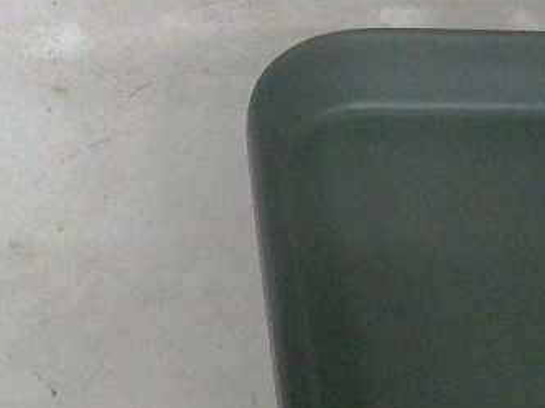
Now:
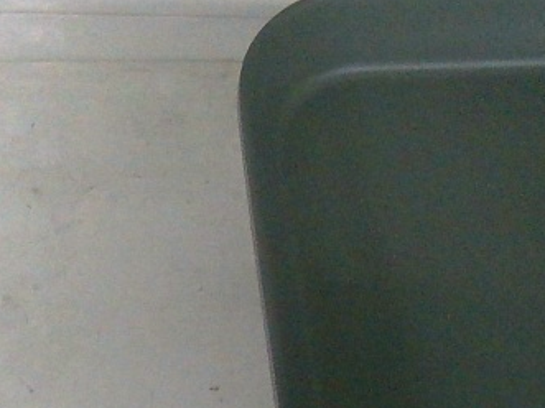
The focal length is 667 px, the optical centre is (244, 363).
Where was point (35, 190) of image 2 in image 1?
[58, 88]
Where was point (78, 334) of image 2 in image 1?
[128, 301]
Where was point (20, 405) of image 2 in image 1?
out of view
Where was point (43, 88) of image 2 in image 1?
out of view
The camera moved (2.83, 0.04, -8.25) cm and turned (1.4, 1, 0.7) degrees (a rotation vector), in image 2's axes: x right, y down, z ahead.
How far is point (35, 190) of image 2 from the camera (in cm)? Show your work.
Match in image 1: (58, 88)
Lens distortion: small
Corrected for the turn = (58, 88) rotated by (-1.4, -1, -0.7) degrees = (44, 108)
Disparity in y = 108 - 190 = -82 px
Pixels from centre = 108 - 363 = -255 px
Depth = (focal length · move down - pixels from centre · move ahead) / disparity = (667 · 0.04 - (-255) · (-8.25)) / (-82) = (26.68 - 2103.75) / (-82) = -2077.07 / (-82) = 25.3 cm
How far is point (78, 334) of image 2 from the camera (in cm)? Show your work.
Match in image 1: (128, 301)
Lens distortion: small
Corrected for the turn = (128, 301) rotated by (-1.4, -1, -0.7) degrees = (116, 319)
Disparity in x = 116 - 78 = 38 px
Pixels from centre = 116 - 244 = -128 px
Depth = (focal length · move right - pixels from centre · move ahead) / disparity = (667 · 2.83 - (-128) · (-8.25)) / 38 = (1887.61 - 1056) / 38 = 831.61 / 38 = 21.9 cm
